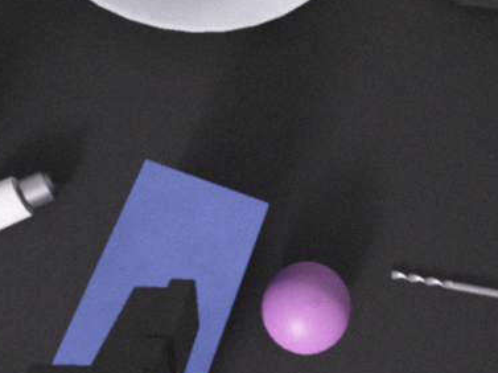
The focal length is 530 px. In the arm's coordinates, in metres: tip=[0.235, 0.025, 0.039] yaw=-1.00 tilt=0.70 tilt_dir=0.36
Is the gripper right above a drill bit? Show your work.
Drill bit: at (448, 285)
Where the gripper would land if lowered straight down: (300, 311)
Gap right in the picture ≈ 0.082 m
Gap up in the picture ≈ 0.016 m
Picture right, in the arm's axes = (cos(yaw), sin(yaw)) = (cos(-1.00), sin(-1.00)) = (0.540, -0.841)
Picture up, in the arm's axes = (-sin(yaw), cos(yaw)) = (0.841, 0.540)
Move = gap right · picture right + gap up · picture up = 0.082 · (0.540, -0.841) + 0.016 · (0.841, 0.540) = (0.058, -0.060) m
Goal = tip + move = (0.235, 0.025) + (0.058, -0.060) = (0.293, -0.035) m
Length of the move = √(0.058² + (-0.060)²) = 0.083 m
Lined up (within 0.02 m)? 0.083 ≥ 0.02, so no
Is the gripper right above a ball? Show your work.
Ball: at (305, 307)
Where the gripper would land if lowered straight down: (300, 311)
Gap right in the picture ≈ 0.002 m
Gap up in the picture ≈ 0.002 m
Picture right, in the arm's axes = (cos(yaw), sin(yaw)) = (cos(-1.00), sin(-1.00)) = (0.540, -0.841)
Picture up, in the arm's axes = (-sin(yaw), cos(yaw)) = (0.841, 0.540)
Move = gap right · picture right + gap up · picture up = 0.002 · (0.540, -0.841) + 0.002 · (0.841, 0.540) = (0.003, -0.001) m
Goal = tip + move = (0.235, 0.025) + (0.003, -0.001) = (0.238, 0.024) m
Length of the move = √(0.003² + (-0.001)²) = 0.003 m
Lined up (within 0.02 m)? 0.003 < 0.02, so yes
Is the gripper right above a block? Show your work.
Block: at (161, 249)
Where the gripper would land if lowered straight down: (300, 311)
Gap right in the picture ≈ -0.054 m
Gap up in the picture ≈ 0.021 m
Picture right, in the arm's axes = (cos(yaw), sin(yaw)) = (cos(-1.00), sin(-1.00)) = (0.540, -0.841)
Picture up, in the arm's axes = (-sin(yaw), cos(yaw)) = (0.841, 0.540)
Move = gap right · picture right + gap up · picture up = -0.054 · (0.540, -0.841) + 0.021 · (0.841, 0.540) = (-0.011, 0.057) m
Goal = tip + move = (0.235, 0.025) + (-0.011, 0.057) = (0.224, 0.082) m
Length of the move = √((-0.011)² + 0.057²) = 0.058 m
Lined up (within 0.02 m)? 0.058 ≥ 0.02, so no
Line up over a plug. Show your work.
Plug: at (15, 199)
Where the gripper would land if lowered straight down: (300, 311)
Gap right in the picture ≈ -0.123 m
Gap up in the picture ≈ 0.045 m
Picture right, in the arm's axes = (cos(yaw), sin(yaw)) = (cos(-1.00), sin(-1.00)) = (0.540, -0.841)
Picture up, in the arm's axes = (-sin(yaw), cos(yaw)) = (0.841, 0.540)
Move = gap right · picture right + gap up · picture up = -0.123 · (0.540, -0.841) + 0.045 · (0.841, 0.540) = (-0.029, 0.128) m
Goal = tip + move = (0.235, 0.025) + (-0.029, 0.128) = (0.206, 0.153) m
Length of the move = √((-0.029)² + 0.128²) = 0.131 m
Lined up already (within 0.02 m)? 0.131 ≥ 0.02, so no
